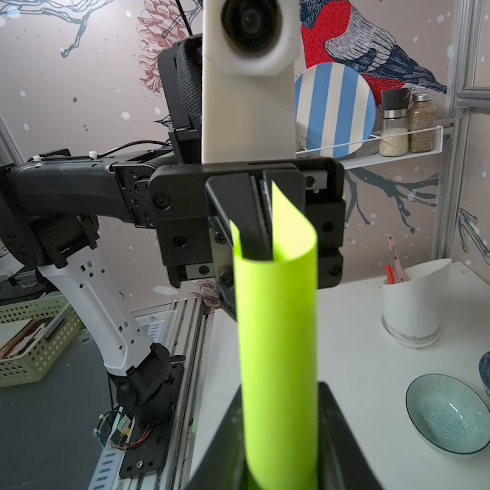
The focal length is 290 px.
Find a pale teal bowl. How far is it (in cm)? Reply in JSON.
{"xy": [450, 414], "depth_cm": 44.7}
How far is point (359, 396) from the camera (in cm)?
51.8
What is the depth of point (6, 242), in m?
0.368
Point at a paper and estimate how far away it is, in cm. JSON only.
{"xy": [286, 430], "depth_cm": 5.6}
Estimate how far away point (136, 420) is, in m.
0.514
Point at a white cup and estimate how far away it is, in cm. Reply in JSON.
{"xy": [413, 298], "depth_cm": 53.4}
